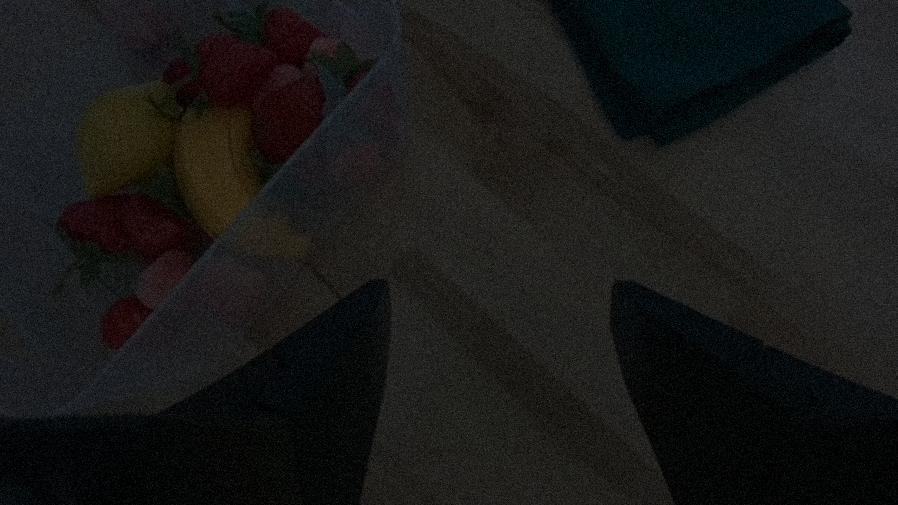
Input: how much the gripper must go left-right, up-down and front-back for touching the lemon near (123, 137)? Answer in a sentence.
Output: Measured from the fingertips in the gripper frame, the lemon near (123, 137) lies 17.1 centimetres left, 0.4 centimetres up and 14.4 centimetres forward.
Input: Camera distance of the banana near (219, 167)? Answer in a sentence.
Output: The camera sees the banana near (219, 167) at a depth of 23.7 centimetres.
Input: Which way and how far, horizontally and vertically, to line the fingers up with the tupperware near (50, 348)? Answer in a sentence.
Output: Relative to where the gripper currently aims, the tupperware near (50, 348) lies 21.7 centimetres left and 9.6 centimetres down.
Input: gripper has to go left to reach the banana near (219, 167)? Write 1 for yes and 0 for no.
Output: 1
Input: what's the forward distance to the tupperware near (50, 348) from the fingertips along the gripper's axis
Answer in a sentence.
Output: The tupperware near (50, 348) lies ahead of the gripper tips, along the gripper axis, by 12.2 centimetres.
